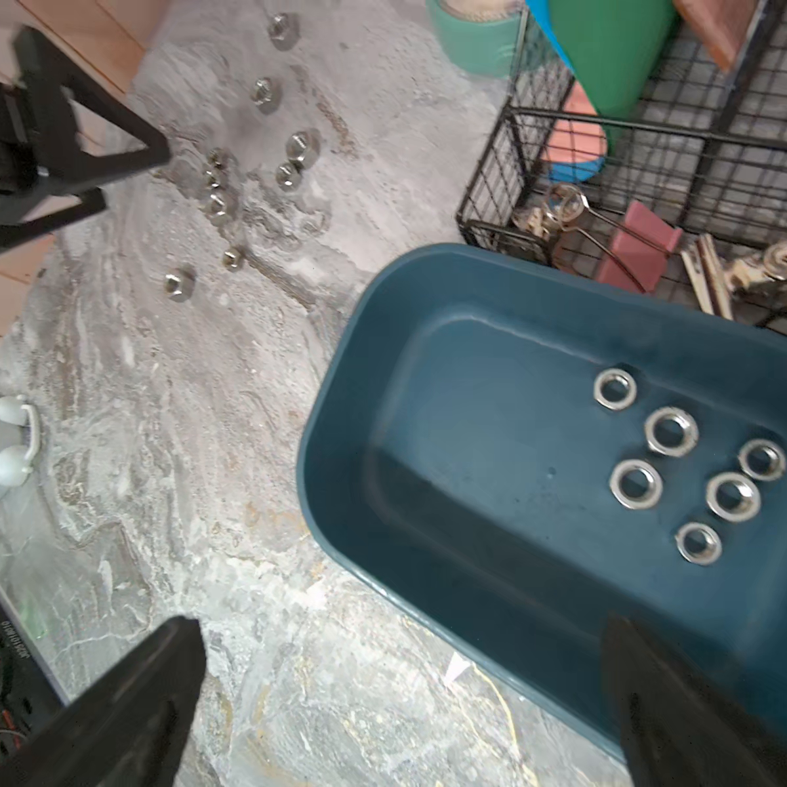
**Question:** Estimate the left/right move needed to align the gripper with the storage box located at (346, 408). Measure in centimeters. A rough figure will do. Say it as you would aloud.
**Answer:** Left by four centimetres

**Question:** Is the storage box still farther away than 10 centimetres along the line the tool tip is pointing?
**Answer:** Yes

